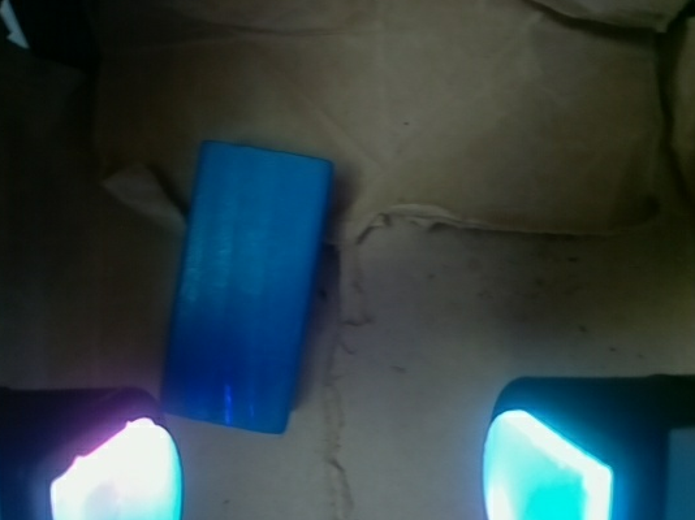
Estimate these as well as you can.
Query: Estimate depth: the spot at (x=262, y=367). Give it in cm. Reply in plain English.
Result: It's 9.6 centimetres away.
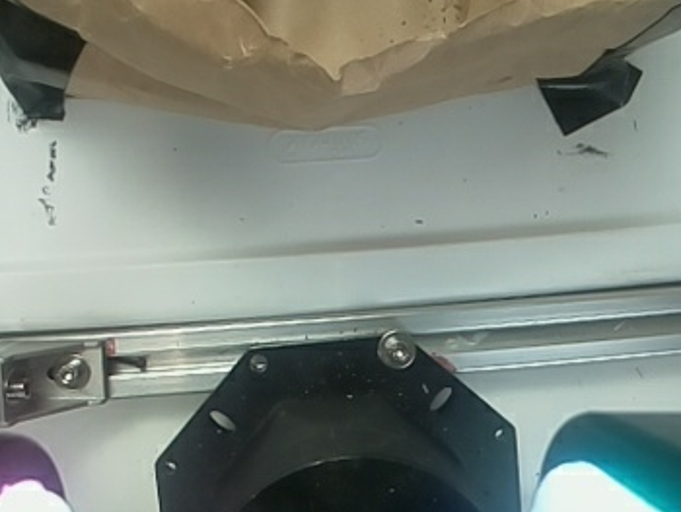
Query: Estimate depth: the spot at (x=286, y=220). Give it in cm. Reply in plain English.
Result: It's 29.0 centimetres away.
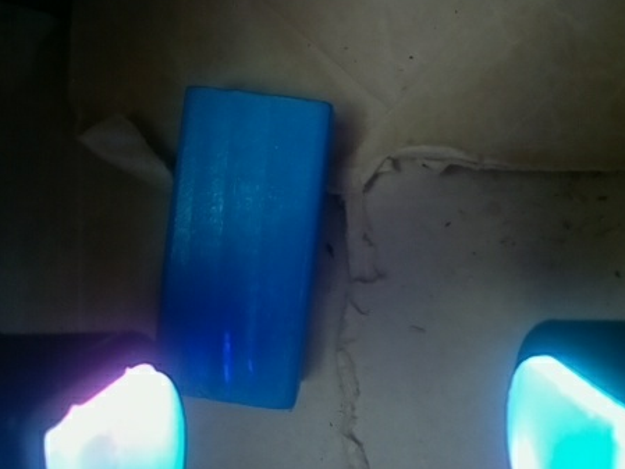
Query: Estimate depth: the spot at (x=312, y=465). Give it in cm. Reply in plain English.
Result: It's 11.1 centimetres away.
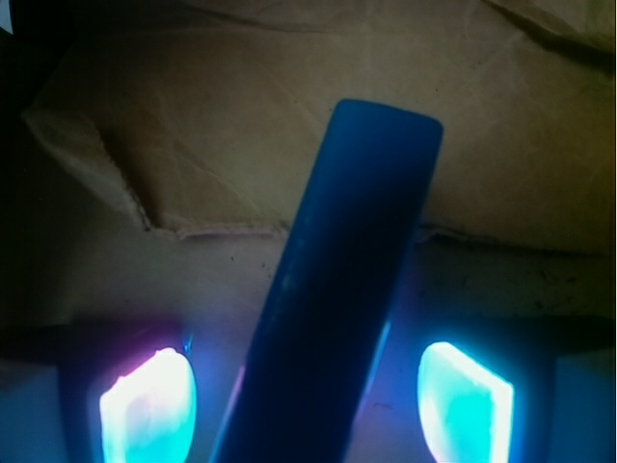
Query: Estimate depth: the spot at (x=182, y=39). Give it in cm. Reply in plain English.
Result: It's 8.0 centimetres away.
